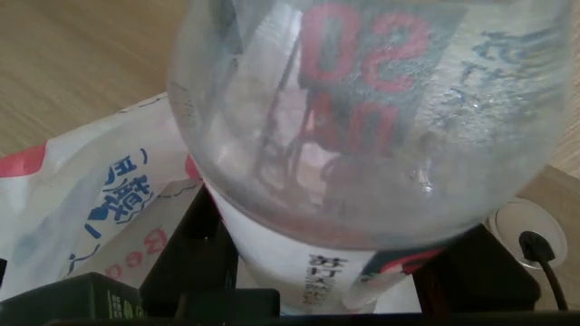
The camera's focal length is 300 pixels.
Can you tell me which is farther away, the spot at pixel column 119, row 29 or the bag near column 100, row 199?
spot at pixel column 119, row 29
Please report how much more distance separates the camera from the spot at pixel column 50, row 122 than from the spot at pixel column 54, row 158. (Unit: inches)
3.4
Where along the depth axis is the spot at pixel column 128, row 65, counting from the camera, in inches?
9.8
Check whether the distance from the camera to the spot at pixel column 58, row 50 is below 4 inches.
no
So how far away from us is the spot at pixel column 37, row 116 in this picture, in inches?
8.5
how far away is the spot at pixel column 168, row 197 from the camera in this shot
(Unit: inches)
9.2
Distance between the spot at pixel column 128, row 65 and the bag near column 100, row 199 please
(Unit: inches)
4.7
